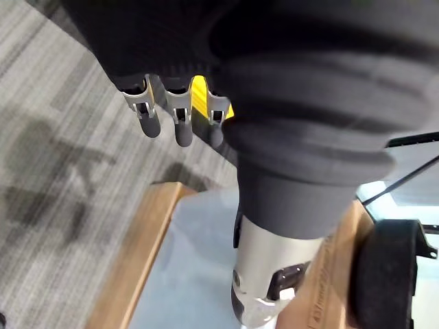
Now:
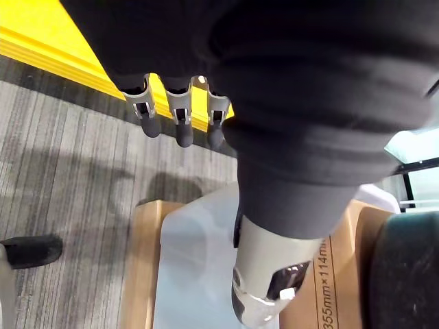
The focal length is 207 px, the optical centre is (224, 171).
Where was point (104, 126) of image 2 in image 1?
hidden
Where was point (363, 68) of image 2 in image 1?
on the gripper
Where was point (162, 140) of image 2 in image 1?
hidden
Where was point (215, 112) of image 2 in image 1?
on the gripper
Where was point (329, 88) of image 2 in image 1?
on the gripper
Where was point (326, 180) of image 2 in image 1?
on the gripper
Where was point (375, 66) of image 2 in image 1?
on the gripper
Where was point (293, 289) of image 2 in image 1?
on the gripper
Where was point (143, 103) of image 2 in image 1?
on the gripper
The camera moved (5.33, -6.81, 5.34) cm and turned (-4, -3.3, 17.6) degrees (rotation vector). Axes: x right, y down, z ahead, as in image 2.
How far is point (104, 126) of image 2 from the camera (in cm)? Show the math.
Match in image 1: hidden, so can't triangulate
Estimated depth ≈ 55.8 cm
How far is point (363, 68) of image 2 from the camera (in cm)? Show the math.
Match in image 1: it moves with the camera, so can't triangulate
Estimated depth ≈ 4.9 cm
